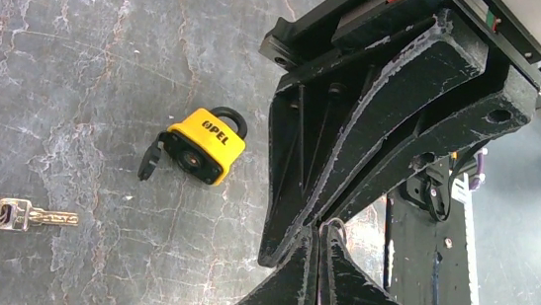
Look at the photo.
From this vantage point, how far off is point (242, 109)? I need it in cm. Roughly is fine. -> Looks like 37 cm.
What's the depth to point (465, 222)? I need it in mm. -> Maybe 461 mm.
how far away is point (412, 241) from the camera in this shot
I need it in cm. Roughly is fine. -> Approximately 41 cm.
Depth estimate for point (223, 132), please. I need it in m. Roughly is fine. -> I'd say 0.32 m.
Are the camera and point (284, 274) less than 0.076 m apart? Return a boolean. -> False
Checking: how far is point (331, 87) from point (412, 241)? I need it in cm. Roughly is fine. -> Somewhere around 29 cm.
